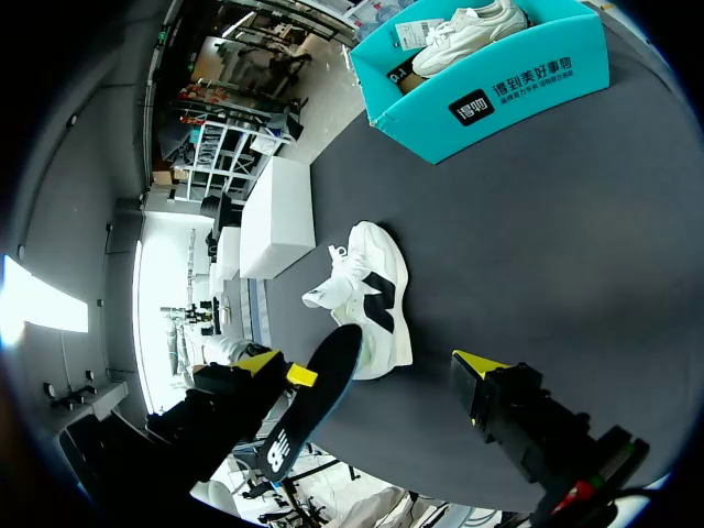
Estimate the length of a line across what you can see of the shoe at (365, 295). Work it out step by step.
True size ≈ 25.7 cm
Opposite edges: (332, 246), (410, 363)
Size in pixels = sqrt((410 - 332)^2 + (363 - 246)^2) = 141 px
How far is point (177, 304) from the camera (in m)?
3.22
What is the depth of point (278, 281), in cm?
85.6
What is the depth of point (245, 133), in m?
2.70
